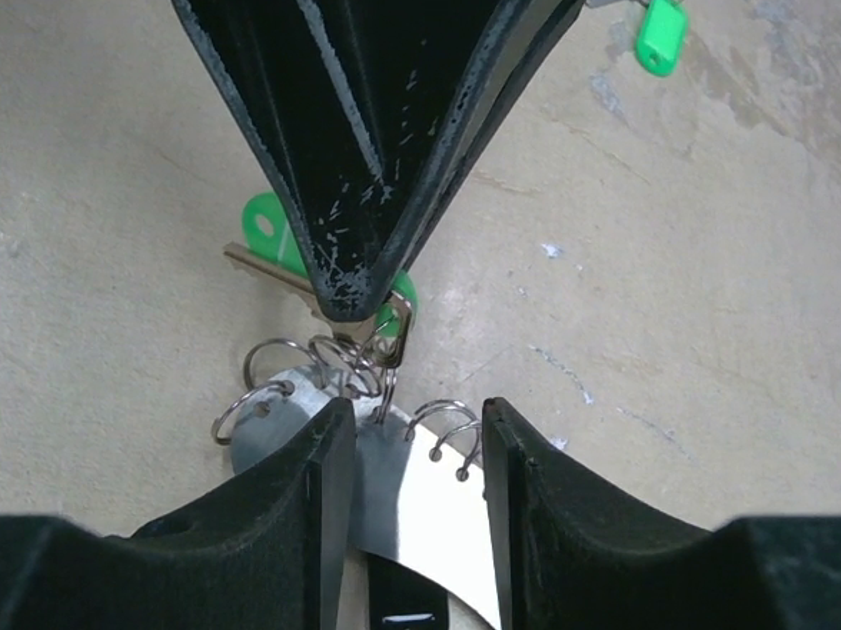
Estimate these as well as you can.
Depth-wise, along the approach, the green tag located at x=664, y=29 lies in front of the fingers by 20.9 cm.
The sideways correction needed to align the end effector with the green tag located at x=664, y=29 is 11.2 cm to the right.
